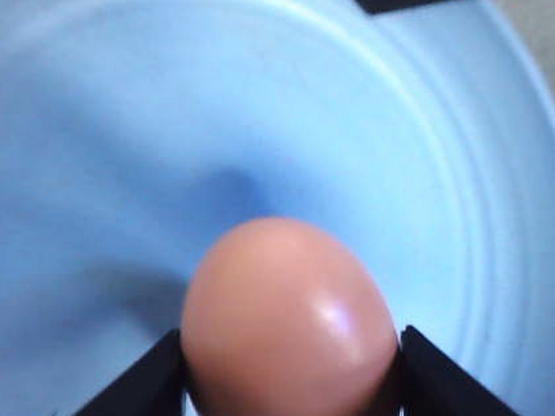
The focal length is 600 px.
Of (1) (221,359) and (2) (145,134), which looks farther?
(2) (145,134)

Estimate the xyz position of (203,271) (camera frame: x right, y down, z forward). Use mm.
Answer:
(-14, 12, 113)

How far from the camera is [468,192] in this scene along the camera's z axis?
0.188 meters

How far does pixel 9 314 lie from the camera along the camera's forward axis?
0.515 feet

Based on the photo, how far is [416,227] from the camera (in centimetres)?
18.3

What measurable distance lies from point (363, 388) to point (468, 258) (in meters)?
0.099

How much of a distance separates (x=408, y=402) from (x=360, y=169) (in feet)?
0.279

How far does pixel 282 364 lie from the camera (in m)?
0.097

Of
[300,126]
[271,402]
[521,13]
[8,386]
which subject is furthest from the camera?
[521,13]

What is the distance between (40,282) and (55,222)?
0.016 meters

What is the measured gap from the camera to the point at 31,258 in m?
0.159

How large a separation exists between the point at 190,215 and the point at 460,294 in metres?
0.086

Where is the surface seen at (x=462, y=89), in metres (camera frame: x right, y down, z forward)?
(0.059, -0.038, 0.189)

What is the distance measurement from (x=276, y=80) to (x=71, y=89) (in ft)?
0.184

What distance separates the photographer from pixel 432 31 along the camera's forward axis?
0.186m

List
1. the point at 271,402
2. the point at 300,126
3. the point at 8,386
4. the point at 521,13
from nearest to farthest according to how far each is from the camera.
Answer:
the point at 271,402, the point at 8,386, the point at 300,126, the point at 521,13

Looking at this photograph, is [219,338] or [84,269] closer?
[219,338]

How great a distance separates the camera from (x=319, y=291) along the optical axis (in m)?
0.103

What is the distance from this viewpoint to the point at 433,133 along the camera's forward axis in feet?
0.612

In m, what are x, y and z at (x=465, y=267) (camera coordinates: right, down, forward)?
(0.059, 0.019, 0.187)

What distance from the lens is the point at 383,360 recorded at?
0.105 meters

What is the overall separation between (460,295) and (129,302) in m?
0.099

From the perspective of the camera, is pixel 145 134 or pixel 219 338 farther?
pixel 145 134
